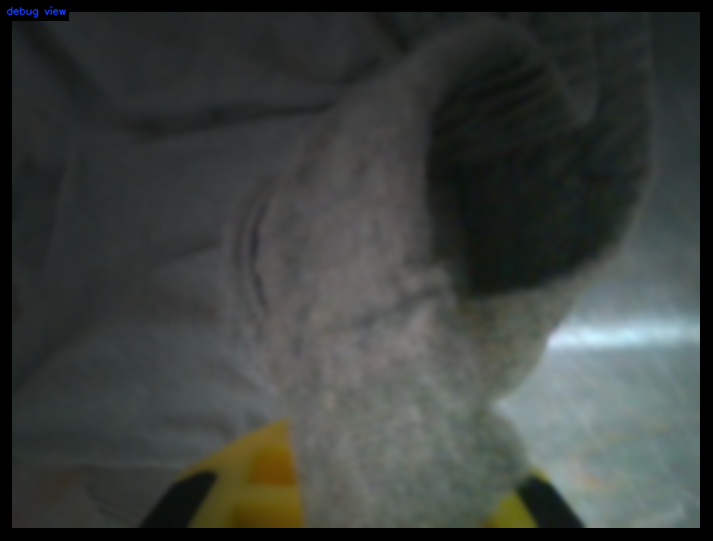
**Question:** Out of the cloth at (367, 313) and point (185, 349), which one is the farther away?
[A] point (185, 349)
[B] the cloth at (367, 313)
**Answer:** A

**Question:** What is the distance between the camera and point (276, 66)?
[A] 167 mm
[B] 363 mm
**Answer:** A

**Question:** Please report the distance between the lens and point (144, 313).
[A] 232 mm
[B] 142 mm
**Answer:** A

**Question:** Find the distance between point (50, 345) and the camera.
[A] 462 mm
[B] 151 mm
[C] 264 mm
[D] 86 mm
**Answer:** C

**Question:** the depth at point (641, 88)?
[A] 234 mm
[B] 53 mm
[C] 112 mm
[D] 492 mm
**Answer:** C

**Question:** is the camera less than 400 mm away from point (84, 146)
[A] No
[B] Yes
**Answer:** B

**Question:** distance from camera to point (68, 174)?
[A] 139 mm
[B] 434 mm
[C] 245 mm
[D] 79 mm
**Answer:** C

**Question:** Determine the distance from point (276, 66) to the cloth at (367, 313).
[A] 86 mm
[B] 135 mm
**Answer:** B

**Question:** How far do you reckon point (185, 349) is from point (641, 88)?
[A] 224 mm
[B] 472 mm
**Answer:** A

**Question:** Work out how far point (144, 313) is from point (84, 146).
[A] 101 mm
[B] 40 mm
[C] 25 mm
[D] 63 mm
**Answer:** A

